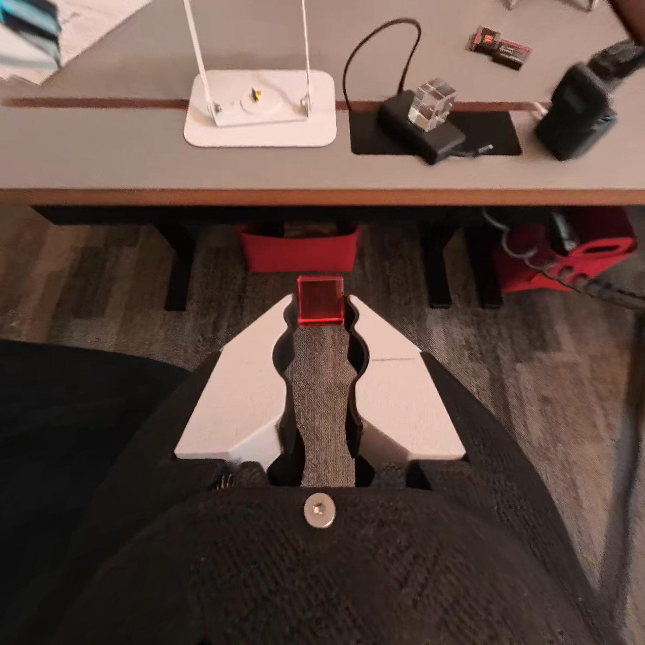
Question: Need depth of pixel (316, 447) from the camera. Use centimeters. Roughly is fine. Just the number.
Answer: 91

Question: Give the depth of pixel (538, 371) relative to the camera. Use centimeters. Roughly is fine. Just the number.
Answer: 100

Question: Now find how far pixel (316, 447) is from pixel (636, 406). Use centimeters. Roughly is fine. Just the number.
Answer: 115

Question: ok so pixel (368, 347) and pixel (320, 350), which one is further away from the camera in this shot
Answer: pixel (320, 350)

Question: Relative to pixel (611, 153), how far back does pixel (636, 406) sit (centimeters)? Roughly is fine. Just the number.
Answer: 56

